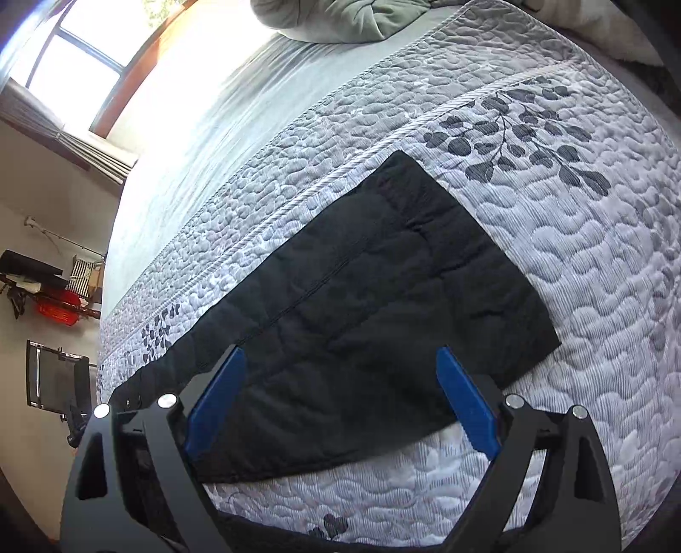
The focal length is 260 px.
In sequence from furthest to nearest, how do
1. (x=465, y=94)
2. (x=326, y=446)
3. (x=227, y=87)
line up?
(x=227, y=87) > (x=465, y=94) > (x=326, y=446)

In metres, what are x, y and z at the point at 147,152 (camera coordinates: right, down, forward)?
(-1.051, -0.679, 0.993)

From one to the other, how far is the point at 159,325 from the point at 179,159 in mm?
544

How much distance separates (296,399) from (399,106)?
1.029 ft

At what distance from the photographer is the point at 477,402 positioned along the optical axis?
0.243 ft

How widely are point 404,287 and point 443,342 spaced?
0.154 ft

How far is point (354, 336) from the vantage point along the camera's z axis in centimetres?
18.6

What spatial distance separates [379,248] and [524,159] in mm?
151

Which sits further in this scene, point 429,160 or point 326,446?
point 429,160

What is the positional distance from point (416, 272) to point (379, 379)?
78 mm

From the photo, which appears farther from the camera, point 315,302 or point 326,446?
point 315,302

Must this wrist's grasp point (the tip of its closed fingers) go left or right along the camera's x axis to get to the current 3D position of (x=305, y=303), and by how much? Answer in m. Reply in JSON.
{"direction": "left", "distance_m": 0.032}

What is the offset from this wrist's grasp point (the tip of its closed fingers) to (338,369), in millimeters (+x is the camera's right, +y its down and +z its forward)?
(-4, 30, 54)

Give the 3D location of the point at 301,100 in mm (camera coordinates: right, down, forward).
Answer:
(-69, -302, 364)

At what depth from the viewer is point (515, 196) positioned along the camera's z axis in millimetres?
163

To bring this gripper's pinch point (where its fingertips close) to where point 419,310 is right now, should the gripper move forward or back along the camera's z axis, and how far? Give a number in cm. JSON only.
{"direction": "forward", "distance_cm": 4.0}

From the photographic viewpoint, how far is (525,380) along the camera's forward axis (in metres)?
0.13

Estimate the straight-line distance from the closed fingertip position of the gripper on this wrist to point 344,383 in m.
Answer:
0.06

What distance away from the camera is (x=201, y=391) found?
79 millimetres

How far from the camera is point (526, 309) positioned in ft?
0.44

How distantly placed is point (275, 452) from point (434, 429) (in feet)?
0.44

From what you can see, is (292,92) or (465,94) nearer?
(465,94)

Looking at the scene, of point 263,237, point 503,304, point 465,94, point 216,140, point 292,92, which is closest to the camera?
point 503,304

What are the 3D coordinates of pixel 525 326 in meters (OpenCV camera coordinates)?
(0.116, 0.031, 0.133)

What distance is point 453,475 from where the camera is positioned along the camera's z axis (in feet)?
0.42

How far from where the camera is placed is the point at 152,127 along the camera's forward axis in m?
1.24

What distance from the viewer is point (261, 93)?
48.4 centimetres
